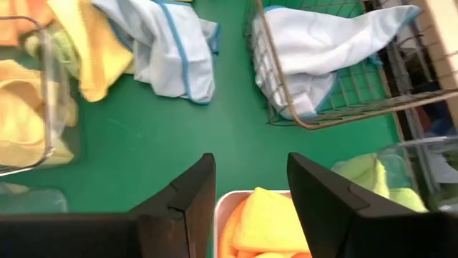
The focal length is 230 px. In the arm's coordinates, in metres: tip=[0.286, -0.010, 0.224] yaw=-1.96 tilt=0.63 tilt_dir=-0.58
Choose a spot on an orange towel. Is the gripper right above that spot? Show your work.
Orange towel: at (261, 223)
Spot straight below the gripper: (213, 183)
Gap right in the picture: about 0.045 m
Gap up in the picture: about -0.044 m
Picture right, in the arm's axes = (cos(yaw), sin(yaw)) = (cos(-1.96), sin(-1.96)) = (-0.379, -0.925)
Picture up, in the arm's axes = (-sin(yaw), cos(yaw)) = (0.925, -0.379)
Move = gap right * picture right + gap up * picture up = 0.045 * (-0.379, -0.925) + (-0.044) * (0.925, -0.379) = (-0.058, -0.025) m
Goal = tip + move = (0.286, -0.010) + (-0.058, -0.025) = (0.228, -0.035) m
Distance to move = sqrt((-0.058)^2 + (-0.025)^2) = 0.063 m
Lined up (within 0.02 m)? 0.063 >= 0.02, so no
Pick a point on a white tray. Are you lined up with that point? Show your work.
White tray: at (223, 198)
Spot straight below the gripper: (213, 183)
Gap right in the picture: about 0.007 m
Gap up in the picture: about -0.019 m
Picture right, in the arm's axes = (cos(yaw), sin(yaw)) = (cos(-1.96), sin(-1.96)) = (-0.379, -0.925)
Picture up, in the arm's axes = (-sin(yaw), cos(yaw)) = (0.925, -0.379)
Move = gap right * picture right + gap up * picture up = 0.007 * (-0.379, -0.925) + (-0.019) * (0.925, -0.379) = (-0.020, 0.001) m
Goal = tip + move = (0.286, -0.010) + (-0.020, 0.001) = (0.266, -0.009) m
Distance to move = sqrt((-0.020)^2 + 0.001^2) = 0.02002 m
Lined up (within 0.02 m)? 0.02002 >= 0.02, so no
